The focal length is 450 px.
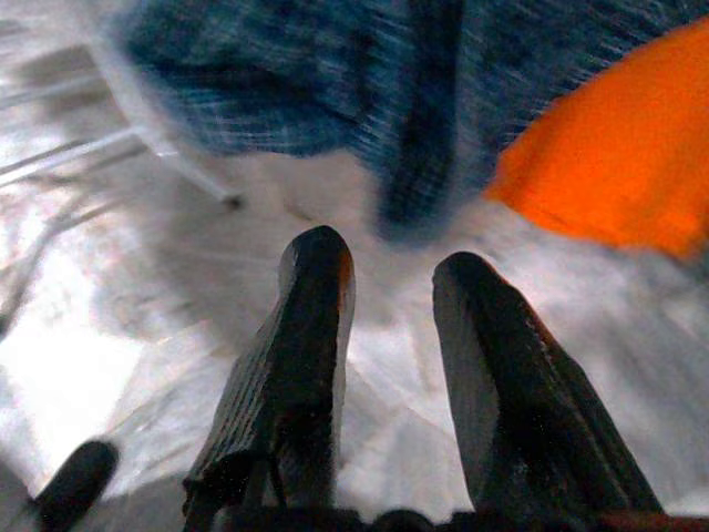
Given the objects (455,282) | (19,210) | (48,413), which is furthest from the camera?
(19,210)

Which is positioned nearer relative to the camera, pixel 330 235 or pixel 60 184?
pixel 330 235

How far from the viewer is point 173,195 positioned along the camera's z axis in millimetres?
944

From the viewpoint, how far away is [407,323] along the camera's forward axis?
32.94 inches

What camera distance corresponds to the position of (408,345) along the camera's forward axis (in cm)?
81.4

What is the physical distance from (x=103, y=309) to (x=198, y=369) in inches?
8.42

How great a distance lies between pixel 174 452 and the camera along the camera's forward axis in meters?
0.687

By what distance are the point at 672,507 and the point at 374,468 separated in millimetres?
496

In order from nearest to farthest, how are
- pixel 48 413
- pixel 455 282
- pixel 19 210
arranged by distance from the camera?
pixel 455 282 < pixel 48 413 < pixel 19 210

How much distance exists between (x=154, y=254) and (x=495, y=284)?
888 mm

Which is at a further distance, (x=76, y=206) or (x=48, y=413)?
(x=76, y=206)

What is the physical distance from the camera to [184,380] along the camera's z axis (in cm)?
74.6

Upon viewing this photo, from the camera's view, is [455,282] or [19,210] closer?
[455,282]

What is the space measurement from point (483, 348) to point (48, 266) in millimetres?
971

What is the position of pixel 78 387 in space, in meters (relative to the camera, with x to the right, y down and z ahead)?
(-0.448, 0.205, 0.729)

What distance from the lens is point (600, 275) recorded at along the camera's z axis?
932mm

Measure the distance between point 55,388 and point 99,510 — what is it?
8.19 inches

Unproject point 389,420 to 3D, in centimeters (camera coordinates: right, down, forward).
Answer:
(5.9, 26.5, 74.5)

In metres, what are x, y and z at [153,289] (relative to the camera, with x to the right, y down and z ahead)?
(-0.372, 0.054, 0.832)

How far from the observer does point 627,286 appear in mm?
924

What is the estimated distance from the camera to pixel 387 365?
793mm

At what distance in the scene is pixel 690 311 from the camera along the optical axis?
2.979ft

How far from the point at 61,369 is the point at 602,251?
3.484ft
